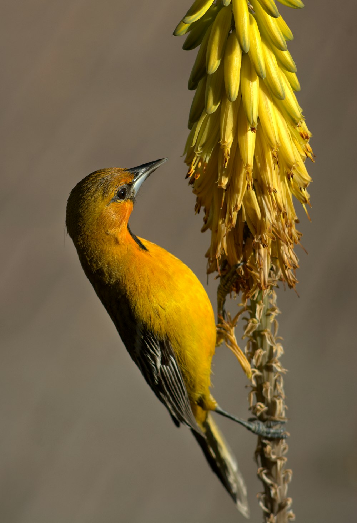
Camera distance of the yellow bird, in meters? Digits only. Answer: 0.310
